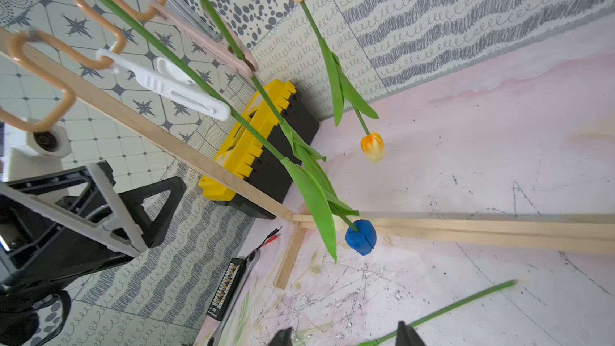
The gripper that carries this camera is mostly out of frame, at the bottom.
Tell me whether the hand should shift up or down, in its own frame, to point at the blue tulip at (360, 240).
Down.
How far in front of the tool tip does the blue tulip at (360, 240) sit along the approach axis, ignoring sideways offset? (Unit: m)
0.174 metres.
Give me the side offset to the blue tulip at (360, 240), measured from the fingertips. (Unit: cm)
Right 2.0 centimetres.
